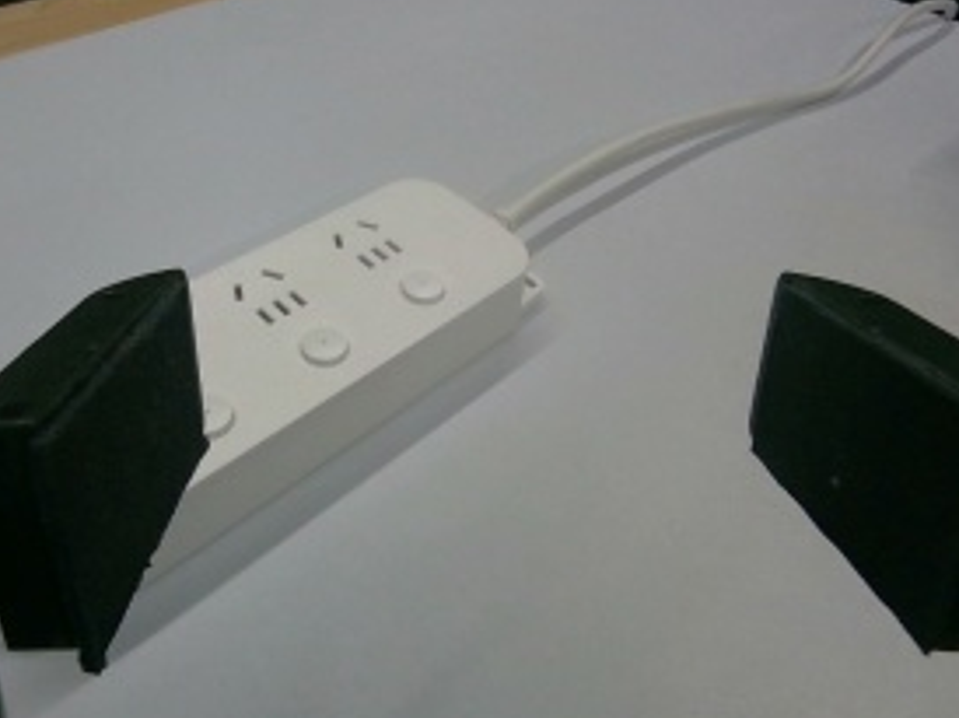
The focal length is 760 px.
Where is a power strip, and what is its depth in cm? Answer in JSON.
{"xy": [344, 316], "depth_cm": 24.5}
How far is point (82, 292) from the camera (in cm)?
28.8
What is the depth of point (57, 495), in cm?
7.1
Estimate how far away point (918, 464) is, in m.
0.08
